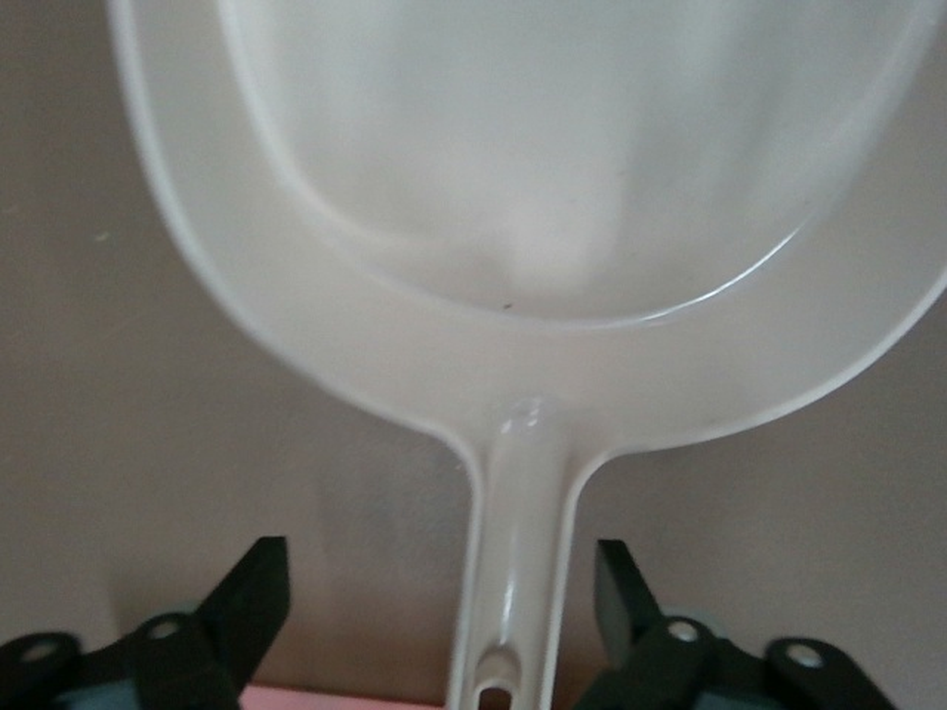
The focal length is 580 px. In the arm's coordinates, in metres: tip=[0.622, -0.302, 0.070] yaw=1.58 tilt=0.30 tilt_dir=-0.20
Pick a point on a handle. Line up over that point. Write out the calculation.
Handle: pixel (518, 579)
Going straight down, the gripper lands at: (463, 446)
Offset right in the image ≈ 0.022 m
Offset up in the image ≈ -0.007 m
Image right, in the arm's axes = (cos(yaw), sin(yaw)) = (cos(1.58), sin(1.58)) = (-0.009, 1.000)
Image up, in the arm's axes = (-sin(yaw), cos(yaw)) = (-1.000, -0.009)
Move = offset right * image right + offset up * image up = 0.022 * (-0.009, 1.000) + (-0.007) * (-1.000, -0.009) = (0.007, 0.022) m
New position = tip + move = (0.622, -0.302) + (0.007, 0.022) = (0.629, -0.280) m
Length of the move = sqrt(0.007^2 + 0.022^2) = 0.023 m
Lined up already (within 0.02 m)? 0.023 >= 0.02, so no
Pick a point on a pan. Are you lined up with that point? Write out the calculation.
Pan: pixel (548, 194)
Going straight down, the gripper lands at: (463, 446)
Offset right in the image ≈ 0.032 m
Offset up in the image ≈ 0.099 m
Image right, in the arm's axes = (cos(yaw), sin(yaw)) = (cos(1.58), sin(1.58)) = (-0.009, 1.000)
Image up, in the arm's axes = (-sin(yaw), cos(yaw)) = (-1.000, -0.009)
Move = offset right * image right + offset up * image up = 0.032 * (-0.009, 1.000) + 0.099 * (-1.000, -0.009) = (-0.099, 0.031) m
New position = tip + move = (0.622, -0.302) + (-0.099, 0.031) = (0.523, -0.271) m
Length of the move = sqrt((-0.099)^2 + 0.031^2) = 0.104 m
Lined up (within 0.02 m)? 0.104 >= 0.02, so no
